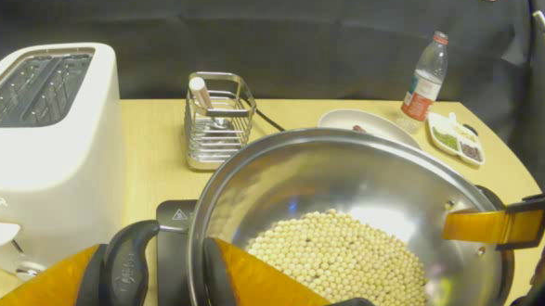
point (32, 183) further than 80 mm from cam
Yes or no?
Yes.
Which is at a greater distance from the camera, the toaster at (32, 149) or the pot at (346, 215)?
The pot is deeper.
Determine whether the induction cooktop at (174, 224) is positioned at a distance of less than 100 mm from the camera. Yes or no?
No.
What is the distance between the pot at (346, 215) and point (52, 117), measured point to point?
Approximately 274 mm.
